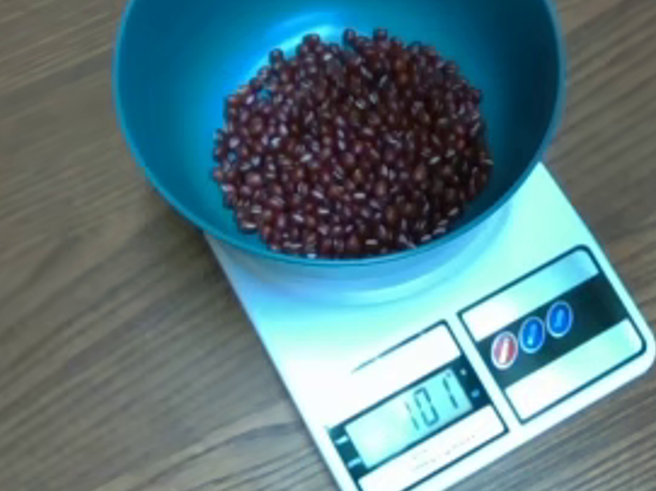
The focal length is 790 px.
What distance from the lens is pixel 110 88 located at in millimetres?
420

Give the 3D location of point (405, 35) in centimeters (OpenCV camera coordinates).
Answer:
(3.6, -9.7, 36.8)

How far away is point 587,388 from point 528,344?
31 millimetres

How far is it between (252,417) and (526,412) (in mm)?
121

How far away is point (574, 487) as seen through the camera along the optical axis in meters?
0.331

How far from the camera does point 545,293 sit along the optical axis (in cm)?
34.3

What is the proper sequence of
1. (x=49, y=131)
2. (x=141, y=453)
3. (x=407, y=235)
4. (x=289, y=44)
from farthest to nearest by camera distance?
(x=49, y=131), (x=289, y=44), (x=141, y=453), (x=407, y=235)

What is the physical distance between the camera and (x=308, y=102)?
1.149 ft

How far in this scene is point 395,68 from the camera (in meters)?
0.354

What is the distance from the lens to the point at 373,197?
0.328 m

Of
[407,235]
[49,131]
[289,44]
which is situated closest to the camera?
[407,235]

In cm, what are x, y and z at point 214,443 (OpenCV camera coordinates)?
(-5.0, 8.8, 34.8)

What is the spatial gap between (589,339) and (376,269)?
10.8 cm

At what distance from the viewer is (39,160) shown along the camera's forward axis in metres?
0.406

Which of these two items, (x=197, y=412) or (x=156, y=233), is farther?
(x=156, y=233)

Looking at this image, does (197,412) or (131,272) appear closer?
(197,412)

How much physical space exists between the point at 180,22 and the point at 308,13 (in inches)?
2.56

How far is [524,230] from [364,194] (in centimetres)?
7.8

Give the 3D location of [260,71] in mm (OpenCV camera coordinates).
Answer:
(-30, -78, 365)

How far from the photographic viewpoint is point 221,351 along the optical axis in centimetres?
36.3

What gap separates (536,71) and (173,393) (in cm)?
20.9

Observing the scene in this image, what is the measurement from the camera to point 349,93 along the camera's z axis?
349 mm
